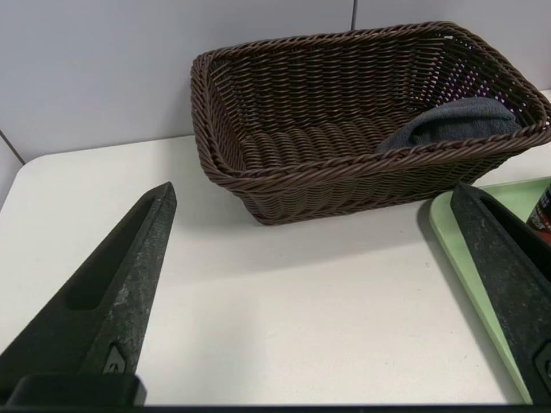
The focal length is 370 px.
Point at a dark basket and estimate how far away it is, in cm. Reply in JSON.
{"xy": [318, 183], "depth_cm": 27.4}
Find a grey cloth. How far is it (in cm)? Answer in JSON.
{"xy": [450, 120], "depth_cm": 32.0}
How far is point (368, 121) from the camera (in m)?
0.446
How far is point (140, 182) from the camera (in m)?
0.409
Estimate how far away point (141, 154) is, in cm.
44.1
